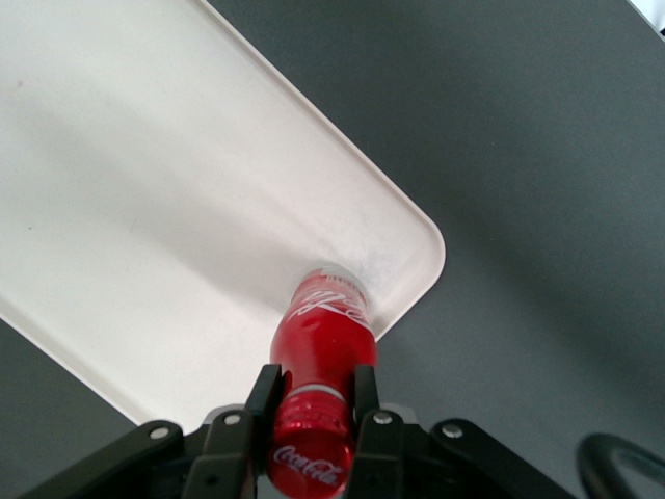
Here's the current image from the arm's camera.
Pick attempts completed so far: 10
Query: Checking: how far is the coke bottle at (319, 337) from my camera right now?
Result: about 15.6 cm
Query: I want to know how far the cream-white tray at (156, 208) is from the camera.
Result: about 28.8 cm
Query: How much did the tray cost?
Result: I can't tell the tray's price from a photo.
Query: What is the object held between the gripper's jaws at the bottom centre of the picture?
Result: It is a Coca-Cola bottle.
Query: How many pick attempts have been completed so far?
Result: 10 pick attempts
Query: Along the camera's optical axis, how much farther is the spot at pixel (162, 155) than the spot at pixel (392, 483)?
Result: about 20.5 cm
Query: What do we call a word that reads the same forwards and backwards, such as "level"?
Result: A word that reads the same in both directions is called a palindrome.
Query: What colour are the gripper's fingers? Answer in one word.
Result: Black
